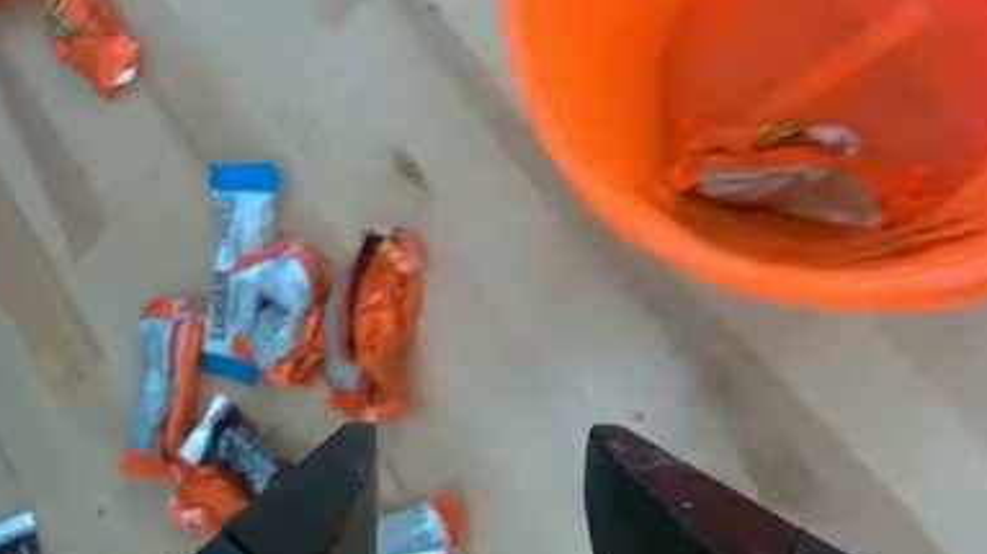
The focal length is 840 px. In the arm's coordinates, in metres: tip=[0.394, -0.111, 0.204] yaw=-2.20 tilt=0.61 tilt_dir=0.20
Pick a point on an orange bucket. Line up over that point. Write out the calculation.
Orange bucket: at (985, 14)
Going straight down, the gripper lands at: (720, 406)
Offset right in the picture ≈ 0.079 m
Offset up in the picture ≈ 0.122 m
Picture right, in the arm's axes = (cos(yaw), sin(yaw)) = (cos(-2.20), sin(-2.20)) = (-0.589, -0.808)
Picture up, in the arm's axes = (-sin(yaw), cos(yaw)) = (0.808, -0.589)
Move = offset right · picture right + offset up · picture up = 0.079 · (-0.589, -0.808) + 0.122 · (0.808, -0.589) = (0.052, -0.136) m
Target = tip + move = (0.394, -0.111) + (0.052, -0.136) = (0.446, -0.247) m
Length of the move = √(0.052² + (-0.136)²) = 0.146 m
Lined up before the move (within 0.02 m)? 0.146 ≥ 0.02, so no
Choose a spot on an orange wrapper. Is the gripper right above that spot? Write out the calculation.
Orange wrapper: at (372, 318)
Going straight down, the gripper lands at: (720, 406)
Offset right in the picture ≈ -0.122 m
Offset up in the picture ≈ 0.032 m
Picture right, in the arm's axes = (cos(yaw), sin(yaw)) = (cos(-2.20), sin(-2.20)) = (-0.589, -0.808)
Picture up, in the arm's axes = (-sin(yaw), cos(yaw)) = (0.808, -0.589)
Move = offset right · picture right + offset up · picture up = -0.122 · (-0.589, -0.808) + 0.032 · (0.808, -0.589) = (0.098, 0.080) m
Target = tip + move = (0.394, -0.111) + (0.098, 0.080) = (0.492, -0.031) m
Length of the move = √(0.098² + 0.080²) = 0.127 m
Lined up (within 0.02 m)? 0.127 ≥ 0.02, so no
